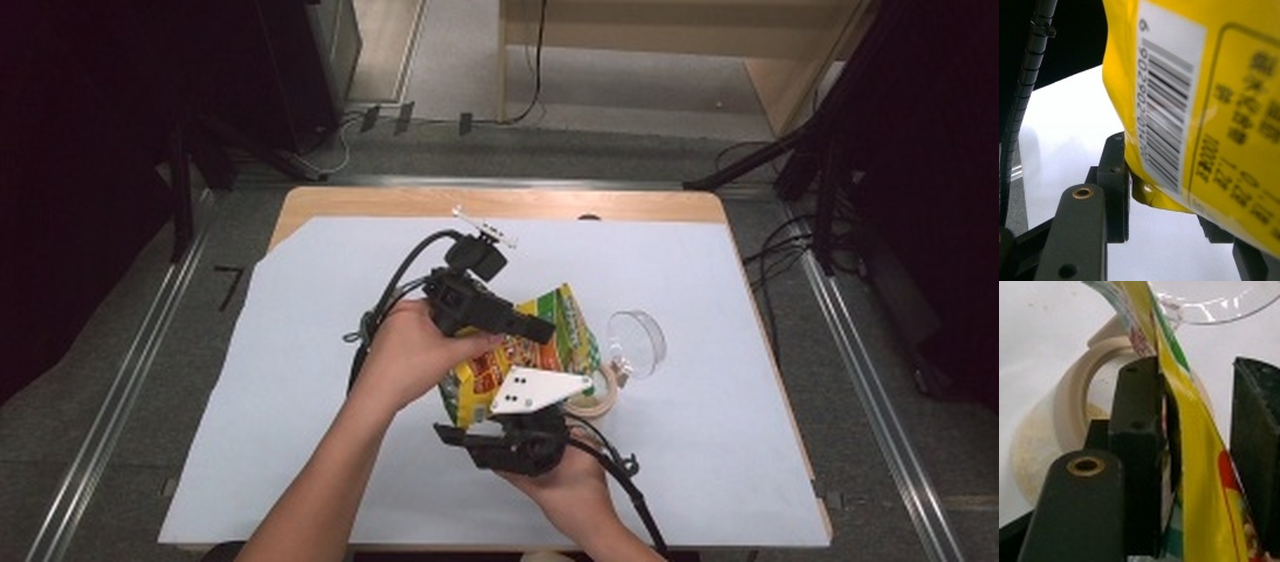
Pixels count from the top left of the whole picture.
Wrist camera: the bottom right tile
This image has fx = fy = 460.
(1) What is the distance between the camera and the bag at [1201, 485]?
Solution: Approximately 9 centimetres.
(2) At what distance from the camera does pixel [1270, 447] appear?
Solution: Approximately 8 centimetres.
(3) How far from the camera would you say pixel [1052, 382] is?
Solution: Approximately 30 centimetres.
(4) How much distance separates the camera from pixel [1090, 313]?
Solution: Approximately 33 centimetres.
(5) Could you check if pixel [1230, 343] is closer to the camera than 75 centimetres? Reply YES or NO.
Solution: YES.
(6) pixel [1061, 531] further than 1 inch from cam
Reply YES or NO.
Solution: YES.
